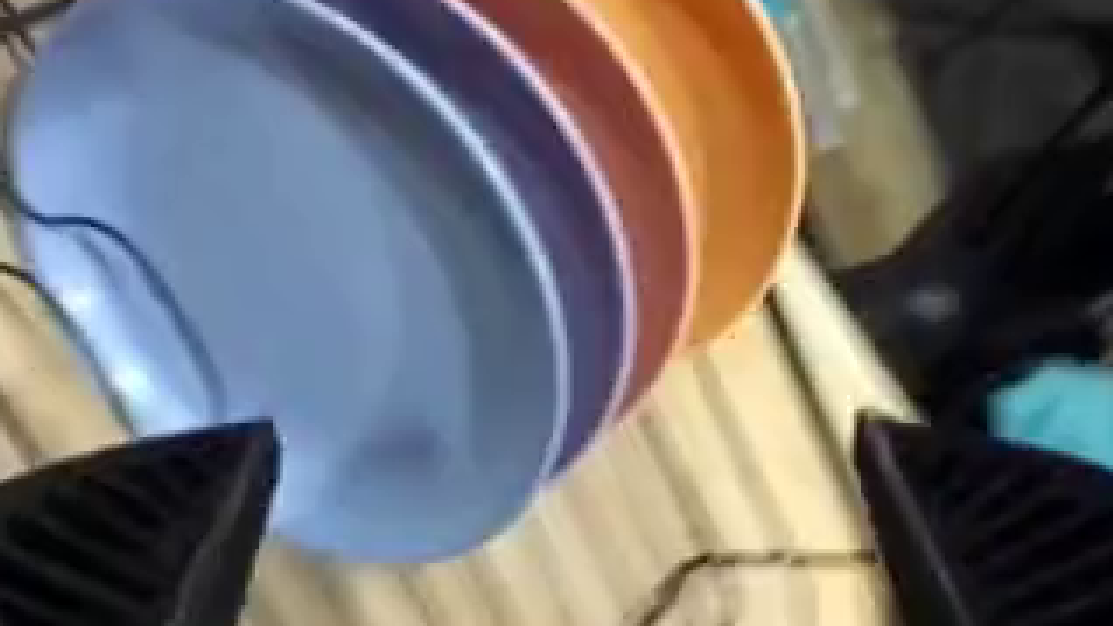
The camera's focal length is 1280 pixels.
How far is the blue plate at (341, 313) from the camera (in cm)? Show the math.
Physical size ~ 17.7 cm
Edge pixels: (31, 68), (557, 452)
Size in pixels = sqrt((557 - 31)**2 + (452 - 68)**2) = 651 px
Distance = focal length * physical size / size in pixels = 1280 * 17.7 / 651 = 34.8 cm
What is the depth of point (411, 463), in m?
0.37
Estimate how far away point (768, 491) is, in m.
0.62
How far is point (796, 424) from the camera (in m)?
0.64
